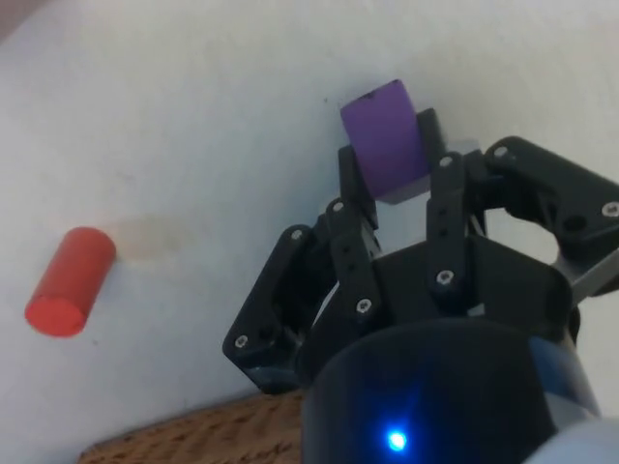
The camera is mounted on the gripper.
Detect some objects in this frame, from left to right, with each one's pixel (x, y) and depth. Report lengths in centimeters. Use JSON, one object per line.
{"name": "red cylinder", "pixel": [61, 304], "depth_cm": 28.5}
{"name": "brown wicker basket", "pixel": [261, 429], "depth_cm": 37.0}

